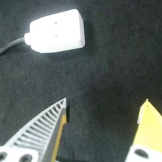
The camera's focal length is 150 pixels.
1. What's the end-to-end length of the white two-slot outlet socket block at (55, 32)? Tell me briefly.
At its longest, the white two-slot outlet socket block at (55, 32) measures roughly 5.1 cm.
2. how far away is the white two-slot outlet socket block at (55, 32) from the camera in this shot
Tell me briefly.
The camera is separated from the white two-slot outlet socket block at (55, 32) by 11.7 cm.
